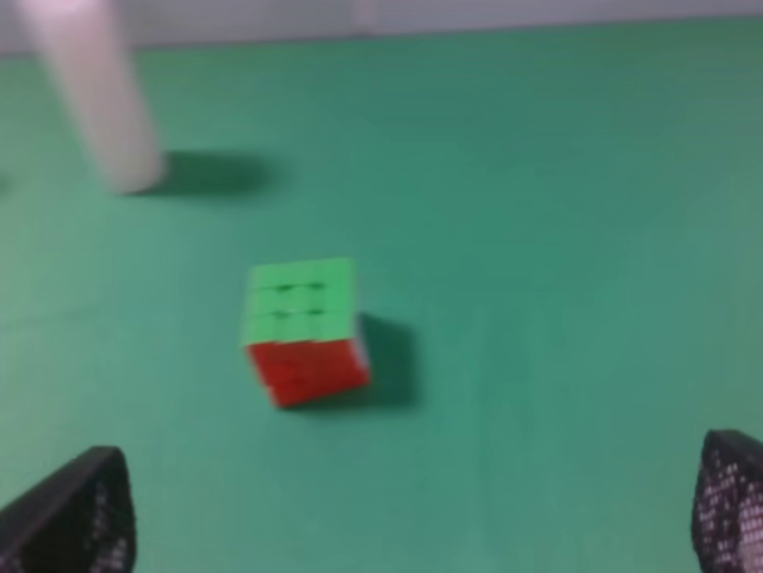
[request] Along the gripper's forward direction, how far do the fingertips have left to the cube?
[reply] 240 millimetres
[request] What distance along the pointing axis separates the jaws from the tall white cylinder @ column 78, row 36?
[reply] 364 millimetres
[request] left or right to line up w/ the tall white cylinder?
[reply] left
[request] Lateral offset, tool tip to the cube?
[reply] left: 37 millimetres
